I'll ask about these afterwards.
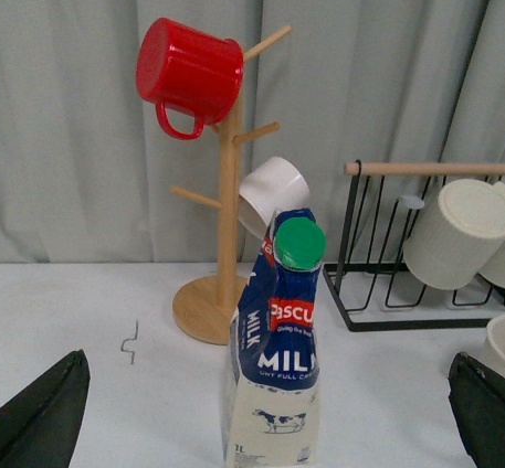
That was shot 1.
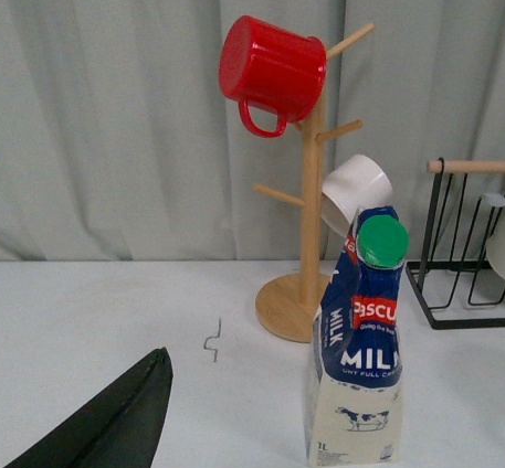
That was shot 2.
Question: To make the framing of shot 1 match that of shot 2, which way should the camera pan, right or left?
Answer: left

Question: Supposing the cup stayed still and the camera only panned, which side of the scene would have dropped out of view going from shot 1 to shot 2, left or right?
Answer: right

